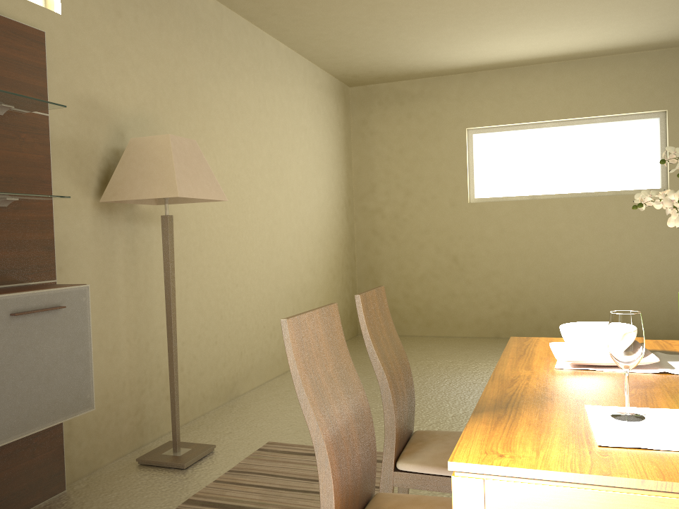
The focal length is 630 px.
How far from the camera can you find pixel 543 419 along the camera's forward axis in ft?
4.58

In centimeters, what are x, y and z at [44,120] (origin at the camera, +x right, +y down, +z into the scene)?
(-143, -65, 301)

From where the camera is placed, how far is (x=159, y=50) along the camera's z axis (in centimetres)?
396

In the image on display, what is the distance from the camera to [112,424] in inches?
137

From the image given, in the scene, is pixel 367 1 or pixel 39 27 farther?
pixel 367 1

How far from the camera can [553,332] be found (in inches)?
269

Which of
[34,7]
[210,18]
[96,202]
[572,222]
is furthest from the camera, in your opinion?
[572,222]

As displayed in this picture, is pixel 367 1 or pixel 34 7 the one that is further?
pixel 367 1

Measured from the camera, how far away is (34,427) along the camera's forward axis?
249 centimetres

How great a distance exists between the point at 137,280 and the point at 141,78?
48.1 inches

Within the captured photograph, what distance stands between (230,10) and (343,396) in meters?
3.98

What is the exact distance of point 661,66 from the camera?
6.38 metres

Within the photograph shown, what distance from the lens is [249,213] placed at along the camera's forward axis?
505 cm

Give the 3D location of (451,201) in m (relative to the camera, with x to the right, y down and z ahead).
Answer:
(1.28, -0.60, 7.16)

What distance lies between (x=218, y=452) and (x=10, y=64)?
7.47 ft

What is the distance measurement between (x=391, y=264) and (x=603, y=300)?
2345 mm

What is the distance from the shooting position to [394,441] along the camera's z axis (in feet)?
6.68

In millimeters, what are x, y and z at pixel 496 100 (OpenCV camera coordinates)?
(1745, -1710, 6942)

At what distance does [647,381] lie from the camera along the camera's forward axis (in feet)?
5.59

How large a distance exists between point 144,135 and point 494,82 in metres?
4.44

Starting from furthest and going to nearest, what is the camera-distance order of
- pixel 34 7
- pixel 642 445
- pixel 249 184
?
1. pixel 249 184
2. pixel 34 7
3. pixel 642 445

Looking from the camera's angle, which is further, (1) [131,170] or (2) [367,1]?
(2) [367,1]

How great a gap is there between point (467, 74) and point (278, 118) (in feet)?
8.50
